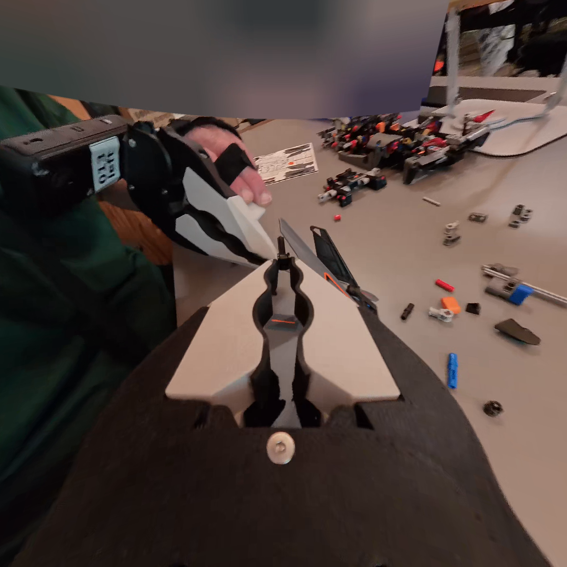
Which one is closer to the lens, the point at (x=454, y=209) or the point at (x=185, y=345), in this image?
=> point at (x=185, y=345)
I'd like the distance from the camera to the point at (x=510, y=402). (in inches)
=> 5.7
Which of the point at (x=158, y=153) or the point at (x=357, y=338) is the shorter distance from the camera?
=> point at (x=357, y=338)
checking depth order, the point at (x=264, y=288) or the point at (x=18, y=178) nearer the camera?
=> point at (x=264, y=288)
